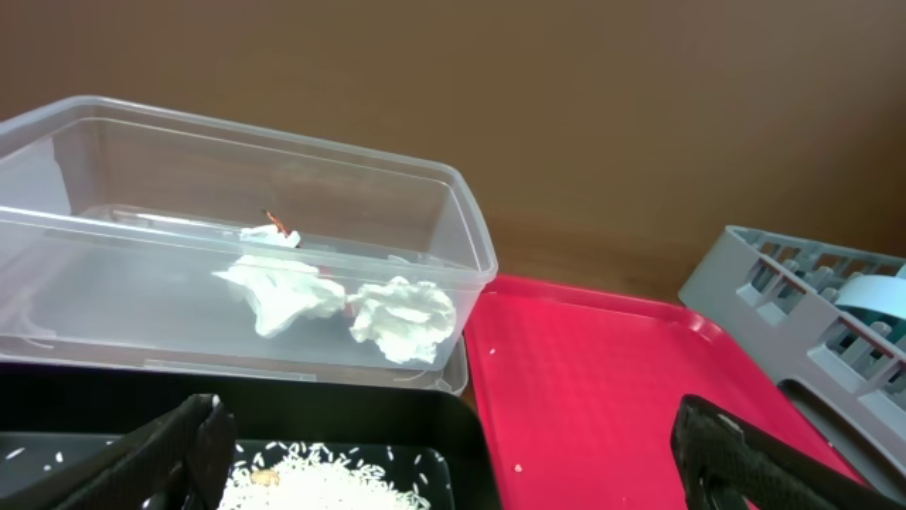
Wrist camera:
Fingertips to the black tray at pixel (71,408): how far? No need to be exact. ~240 millimetres
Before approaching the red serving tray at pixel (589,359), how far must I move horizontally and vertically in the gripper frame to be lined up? 120 millimetres to the right; 187 millimetres down
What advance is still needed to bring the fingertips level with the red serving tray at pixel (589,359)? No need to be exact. ~253 millimetres
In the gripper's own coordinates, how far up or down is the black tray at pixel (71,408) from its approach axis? 99 millimetres down
